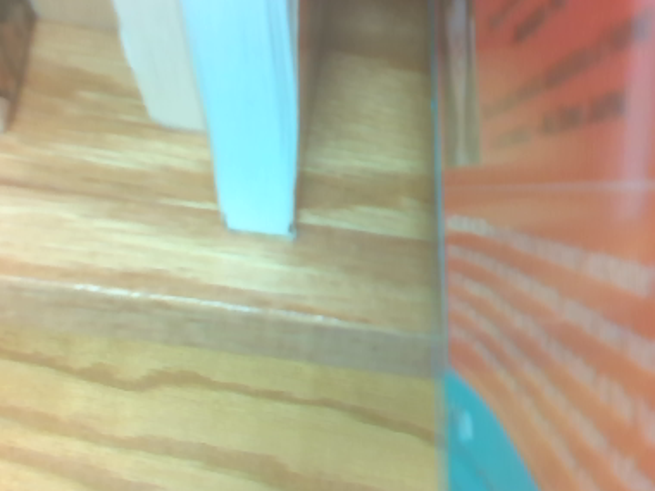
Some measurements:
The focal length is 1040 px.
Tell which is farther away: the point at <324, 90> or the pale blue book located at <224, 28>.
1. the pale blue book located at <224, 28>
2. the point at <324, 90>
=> 2.
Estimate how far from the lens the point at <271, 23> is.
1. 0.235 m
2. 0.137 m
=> 2.
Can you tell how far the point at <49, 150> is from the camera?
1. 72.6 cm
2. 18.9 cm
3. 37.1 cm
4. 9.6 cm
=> 2.
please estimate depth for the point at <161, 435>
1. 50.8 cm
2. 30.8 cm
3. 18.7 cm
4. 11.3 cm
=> 1.
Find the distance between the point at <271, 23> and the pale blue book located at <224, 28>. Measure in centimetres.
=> 0.6 cm
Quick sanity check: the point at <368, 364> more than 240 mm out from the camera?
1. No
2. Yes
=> 1.
